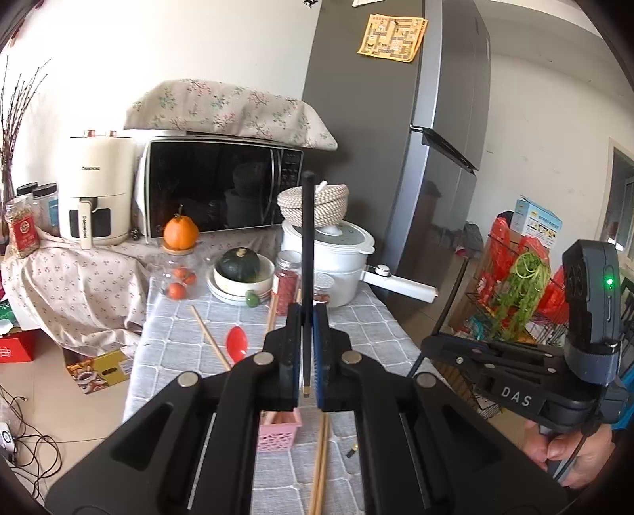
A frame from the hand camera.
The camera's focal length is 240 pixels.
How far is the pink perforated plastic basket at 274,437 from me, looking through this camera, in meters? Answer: 0.232 m
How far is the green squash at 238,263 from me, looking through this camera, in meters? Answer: 0.544 m
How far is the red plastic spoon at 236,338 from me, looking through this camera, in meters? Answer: 0.262 m
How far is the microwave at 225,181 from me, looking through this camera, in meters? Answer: 0.593 m
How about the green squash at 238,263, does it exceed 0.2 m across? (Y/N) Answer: N
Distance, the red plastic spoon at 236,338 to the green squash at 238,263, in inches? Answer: 11.8 in
